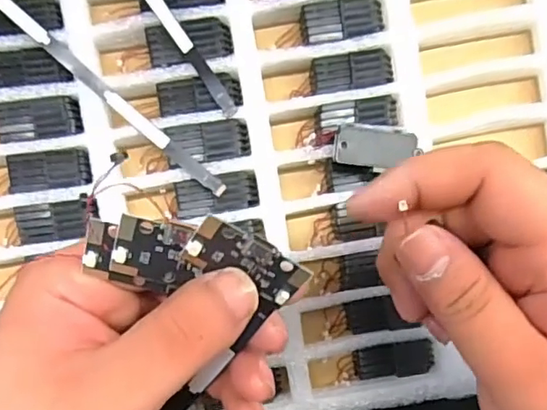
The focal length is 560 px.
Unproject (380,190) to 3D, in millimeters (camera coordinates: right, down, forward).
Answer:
(34, -4, 180)

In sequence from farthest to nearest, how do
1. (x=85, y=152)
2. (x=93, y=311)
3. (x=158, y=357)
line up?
(x=85, y=152) → (x=93, y=311) → (x=158, y=357)

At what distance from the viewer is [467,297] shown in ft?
0.563

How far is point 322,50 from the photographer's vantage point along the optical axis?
0.948 feet

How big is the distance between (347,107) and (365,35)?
3.5 cm

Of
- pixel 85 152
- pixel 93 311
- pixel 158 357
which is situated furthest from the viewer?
pixel 85 152

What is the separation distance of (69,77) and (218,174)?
85 millimetres

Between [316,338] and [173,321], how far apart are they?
14.9cm

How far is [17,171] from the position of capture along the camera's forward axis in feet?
0.908

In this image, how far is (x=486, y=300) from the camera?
17.0 centimetres

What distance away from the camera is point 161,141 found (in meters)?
0.278

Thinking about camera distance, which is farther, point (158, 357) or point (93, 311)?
point (93, 311)

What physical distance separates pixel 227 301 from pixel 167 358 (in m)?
0.023

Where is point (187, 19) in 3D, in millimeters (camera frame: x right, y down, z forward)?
(-42, -88, 288)

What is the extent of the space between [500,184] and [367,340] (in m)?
0.133

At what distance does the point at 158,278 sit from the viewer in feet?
0.569

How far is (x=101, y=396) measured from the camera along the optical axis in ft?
0.477

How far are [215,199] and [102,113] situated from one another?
69 mm

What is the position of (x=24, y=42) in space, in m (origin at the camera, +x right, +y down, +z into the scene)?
(-0.119, -0.076, 0.281)

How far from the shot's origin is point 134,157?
29.7 cm

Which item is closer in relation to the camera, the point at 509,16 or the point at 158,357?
the point at 158,357

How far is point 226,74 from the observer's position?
0.289 m
